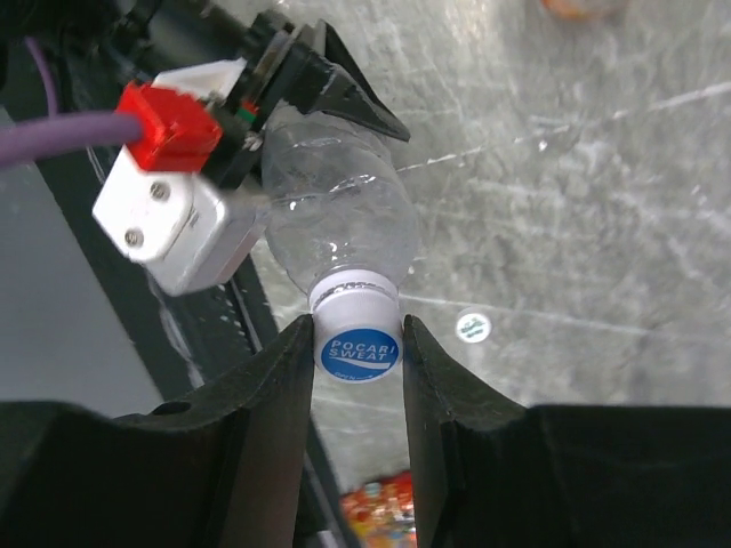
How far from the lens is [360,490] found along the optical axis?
0.465m

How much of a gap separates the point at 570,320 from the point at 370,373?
0.992ft

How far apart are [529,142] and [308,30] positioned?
219mm

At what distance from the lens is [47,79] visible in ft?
1.148

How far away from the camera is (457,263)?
14.96 inches

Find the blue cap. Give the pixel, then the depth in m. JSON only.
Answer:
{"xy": [356, 355], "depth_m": 0.137}

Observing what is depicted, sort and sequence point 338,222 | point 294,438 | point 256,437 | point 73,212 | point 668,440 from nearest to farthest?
point 668,440 → point 256,437 → point 294,438 → point 338,222 → point 73,212

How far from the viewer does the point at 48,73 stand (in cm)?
34.8

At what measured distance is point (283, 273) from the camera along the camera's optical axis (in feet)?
1.316

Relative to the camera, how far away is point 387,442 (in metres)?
0.459

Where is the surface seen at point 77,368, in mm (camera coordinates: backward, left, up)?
(-464, 310, -101)

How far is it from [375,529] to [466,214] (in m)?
0.322

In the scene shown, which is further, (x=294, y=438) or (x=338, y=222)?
(x=338, y=222)

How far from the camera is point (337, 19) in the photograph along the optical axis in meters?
0.321

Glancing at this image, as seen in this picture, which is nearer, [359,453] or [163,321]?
[163,321]

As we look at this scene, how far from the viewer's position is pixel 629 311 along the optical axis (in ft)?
1.246

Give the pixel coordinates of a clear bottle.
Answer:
(337, 228)

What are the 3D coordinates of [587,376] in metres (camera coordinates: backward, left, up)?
(-0.408, -0.195, -0.096)

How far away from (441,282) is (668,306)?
0.629ft
